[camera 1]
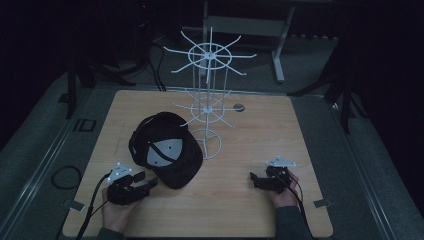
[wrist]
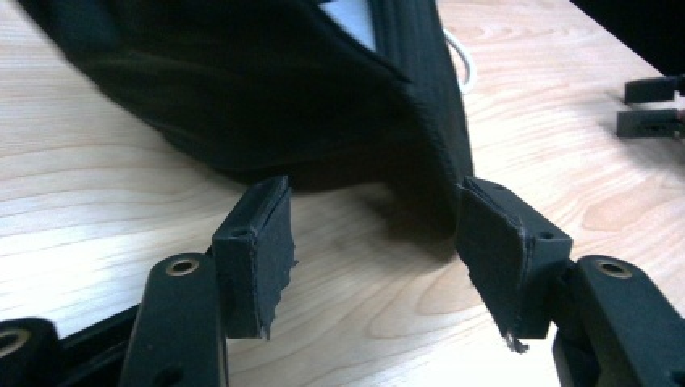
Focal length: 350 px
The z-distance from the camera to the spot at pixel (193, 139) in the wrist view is 131 millimetres.
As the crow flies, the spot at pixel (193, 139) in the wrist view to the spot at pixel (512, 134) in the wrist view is 239 millimetres.
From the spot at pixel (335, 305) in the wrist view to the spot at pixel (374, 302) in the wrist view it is 19 millimetres.
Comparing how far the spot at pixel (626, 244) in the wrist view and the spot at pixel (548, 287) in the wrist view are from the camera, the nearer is the spot at pixel (548, 287) in the wrist view.
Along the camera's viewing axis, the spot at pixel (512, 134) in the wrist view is 274 millimetres out.
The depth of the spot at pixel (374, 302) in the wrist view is 160 millimetres.
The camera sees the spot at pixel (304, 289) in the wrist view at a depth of 155 millimetres.
